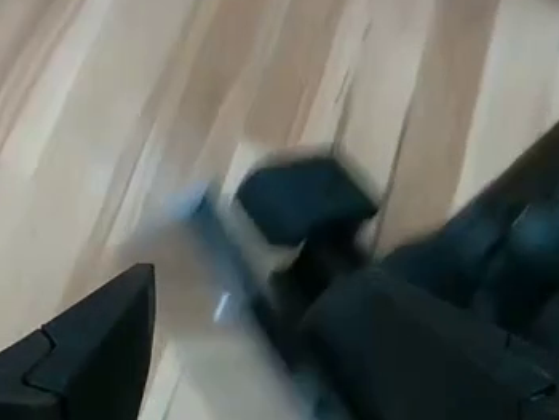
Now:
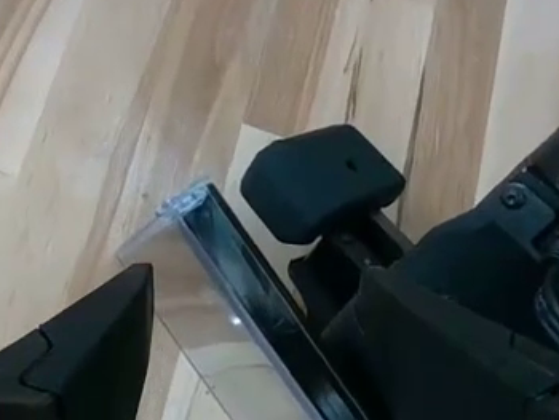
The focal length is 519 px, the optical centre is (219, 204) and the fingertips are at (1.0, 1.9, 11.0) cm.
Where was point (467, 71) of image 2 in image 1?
[449, 105]
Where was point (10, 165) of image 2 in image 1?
[28, 160]
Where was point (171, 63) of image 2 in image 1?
[180, 80]
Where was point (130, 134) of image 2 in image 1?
[137, 141]
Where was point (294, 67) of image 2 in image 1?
[291, 90]
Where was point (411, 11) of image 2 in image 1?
[401, 50]
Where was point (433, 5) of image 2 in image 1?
[422, 47]
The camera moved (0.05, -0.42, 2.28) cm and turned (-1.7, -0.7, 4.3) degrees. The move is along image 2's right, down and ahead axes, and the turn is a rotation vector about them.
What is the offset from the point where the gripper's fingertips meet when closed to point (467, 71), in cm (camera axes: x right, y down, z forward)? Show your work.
In image 1: (449, 105)
Lens distortion: small
Corrected for the turn = (449, 105) rotated by (1.7, 0.7, -4.3) degrees = (449, 71)
Parallax in x = 449 - 467 = -18 px
Pixels from centre = 449 - 219 = 230 px
Depth = (focal length * move right - pixels from centre * move ahead) / parallax = (519 * 0.05 - 230 * 2.28) / (-18) = (25.95 - 524.4) / (-18) = -498.45 / (-18) = 27.7 cm
Right of the camera ≈ 13.4 cm
Down from the camera ≈ -7.2 cm
Offset = (right, down, depth) - fingertips = (13.4, -7.2, 27.7) - (1.0, 1.9, 11.0) = (12.4, -9.1, 16.7) cm
Between the fingers? no
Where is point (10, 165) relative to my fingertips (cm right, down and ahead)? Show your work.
In image 1: (28, 160)
Lens distortion: small
Corrected for the turn = (28, 160) rotated by (1.7, 0.7, -4.3) degrees = (31, 159)
Parallax in x = 31 - 10 = 21 px
Pixels from centre = 31 - 219 = -188 px
Depth = (focal length * move right - pixels from centre * move ahead) / parallax = (519 * 0.05 - (-188) * 2.28) / 21 = (25.95 - (-428.64)) / 21 = 454.59 / 21 = 21.6 cm
Right of the camera = (x - centre x) * depth / focal length = (10 - 219) * 21.6 / 519 = -8.7 cm
Down from the camera = (y - centre y) * depth / focal length = (165 - 204) * 21.6 / 519 = -1.6 cm
Offset = (right, down, depth) - fingertips = (-8.7, -1.6, 21.6) - (1.0, 1.9, 11.0) = (-9.7, -3.5, 10.6) cm
Between the fingers? no
